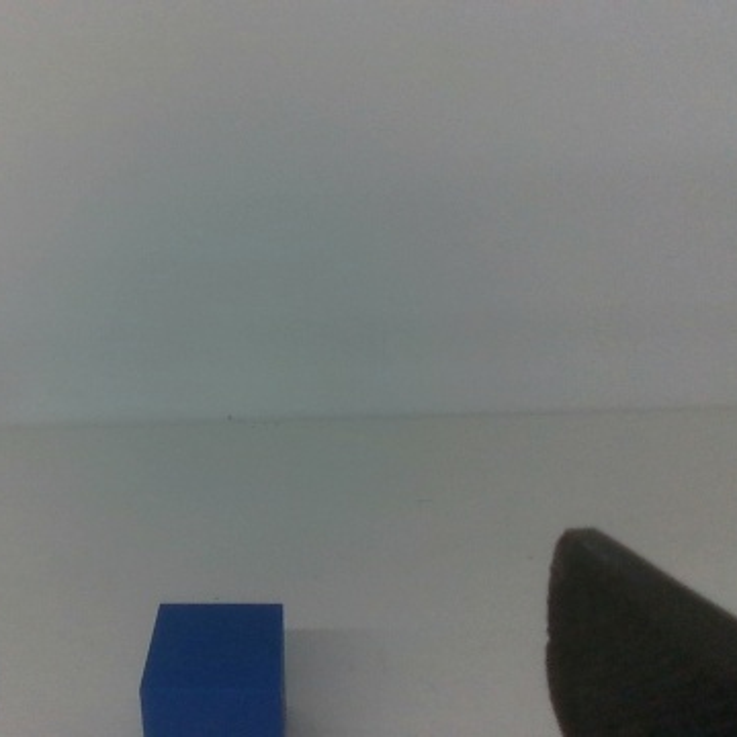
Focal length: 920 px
**Question:** For the gripper to line up with the blue cube, what vertical move in the gripper frame is needed? In metres, please.
**Answer:** Nudge it 0.161 meters down.

**Question:** how far forward must the claw go to be level with the blue cube
In metres, please.
**Answer:** Approx. 0.182 meters.

**Question:** Compute the lateral displacement of the blue cube from the center of the fingertips. In metres, please.
**Answer:** Estimate: 0.013 meters left.

